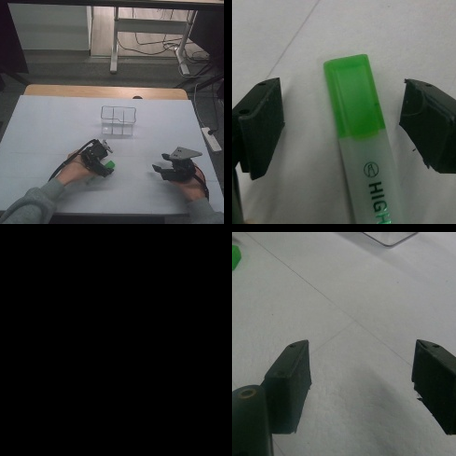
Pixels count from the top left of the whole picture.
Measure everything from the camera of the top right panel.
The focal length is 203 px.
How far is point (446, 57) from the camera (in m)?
0.119
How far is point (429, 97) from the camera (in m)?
0.080
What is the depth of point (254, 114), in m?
0.070
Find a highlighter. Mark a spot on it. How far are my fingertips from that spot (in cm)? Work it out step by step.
Where the fingertips would meet: at (338, 103), depth ≈ 10.8 cm
Highlighter: at (365, 140), depth ≈ 9.6 cm
Forward = object depth - fingertip depth = 9.6 - 10.8 = -1.2 cm
Right of the fingertips ≈ 1.2 cm
Down from the fingertips ≈ 1.8 cm
Straight-line distance = sqrt(forward^2 + right^2 + down^2) = sqrt((-1.2)^2 + 1.2^2 + 1.8^2) = 2.5 cm
